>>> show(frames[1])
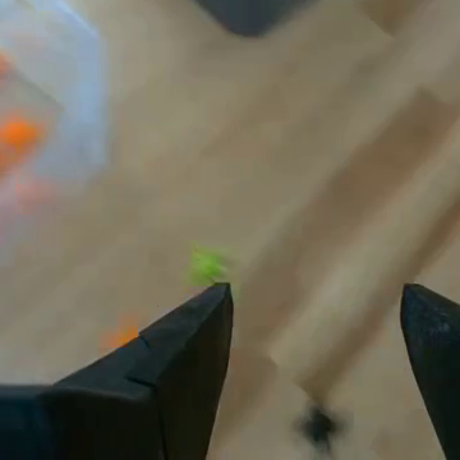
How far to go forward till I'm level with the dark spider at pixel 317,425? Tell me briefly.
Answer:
It's 0.083 meters.
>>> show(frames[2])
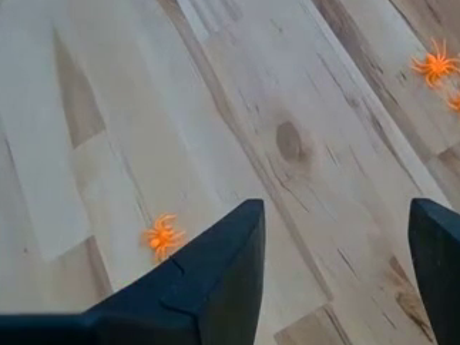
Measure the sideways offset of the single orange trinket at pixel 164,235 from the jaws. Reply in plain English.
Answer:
0.104 meters left to line up with the single orange trinket at pixel 164,235.
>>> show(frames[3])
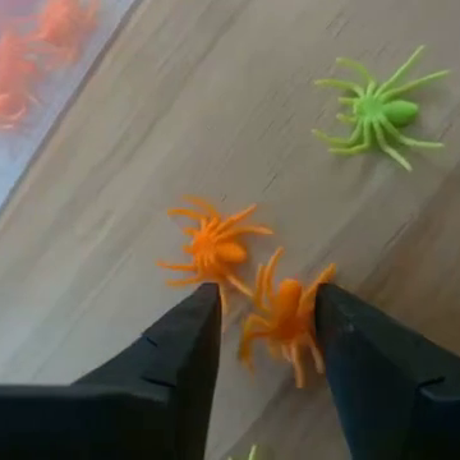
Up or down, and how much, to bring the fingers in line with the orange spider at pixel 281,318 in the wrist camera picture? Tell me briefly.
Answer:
Shift 0.005 meters down to line up.
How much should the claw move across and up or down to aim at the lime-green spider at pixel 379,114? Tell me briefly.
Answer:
0.027 meters right and 0.048 meters up, roughly.
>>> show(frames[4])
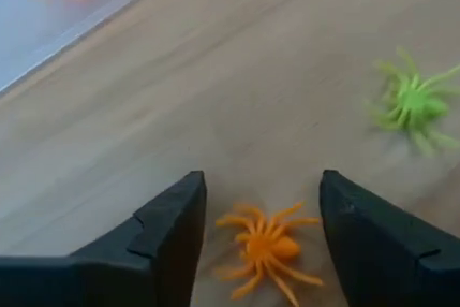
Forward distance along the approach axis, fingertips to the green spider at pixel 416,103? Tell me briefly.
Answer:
0.012 meters in the pointing direction.
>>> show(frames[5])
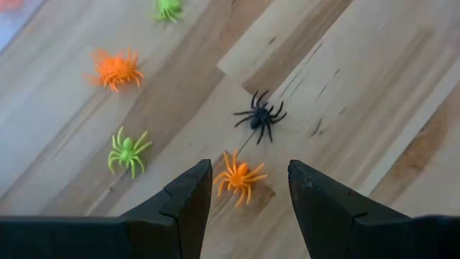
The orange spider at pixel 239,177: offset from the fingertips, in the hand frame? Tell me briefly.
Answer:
Roughly 0.005 meters left, 0.024 meters down and 0.036 meters forward.
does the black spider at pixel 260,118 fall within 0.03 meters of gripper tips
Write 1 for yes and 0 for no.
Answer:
0
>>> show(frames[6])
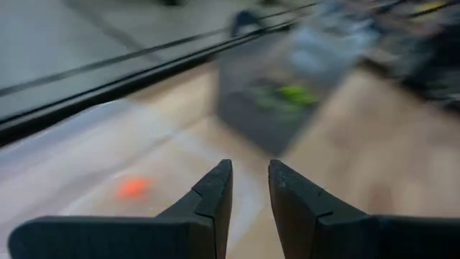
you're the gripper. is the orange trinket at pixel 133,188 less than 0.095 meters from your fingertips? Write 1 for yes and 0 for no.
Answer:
0
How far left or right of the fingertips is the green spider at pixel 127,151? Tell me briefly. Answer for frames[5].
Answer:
Approximately 0.082 meters left.
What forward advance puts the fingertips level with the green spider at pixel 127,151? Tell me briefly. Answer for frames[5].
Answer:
0.048 meters.
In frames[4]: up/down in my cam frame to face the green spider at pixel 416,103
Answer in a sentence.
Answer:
Head up to aim at the green spider at pixel 416,103.
